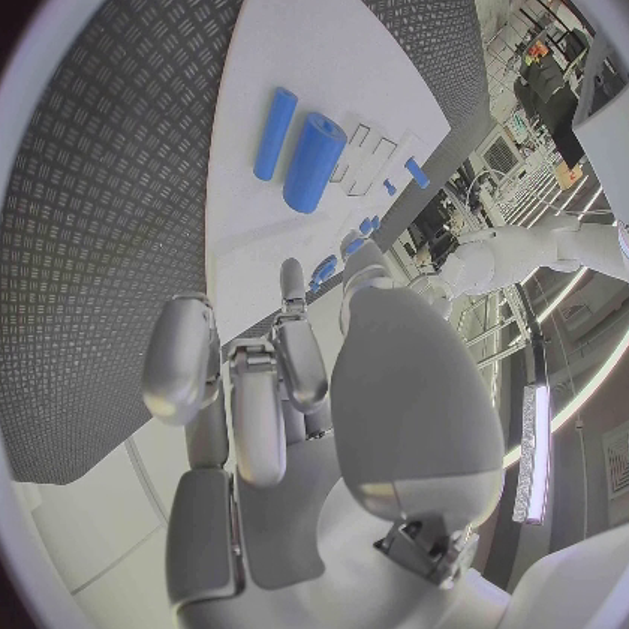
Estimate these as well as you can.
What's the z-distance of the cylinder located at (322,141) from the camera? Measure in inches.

4.4 inches from the camera.

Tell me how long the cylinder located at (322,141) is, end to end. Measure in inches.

Roughly 2.4 inches.

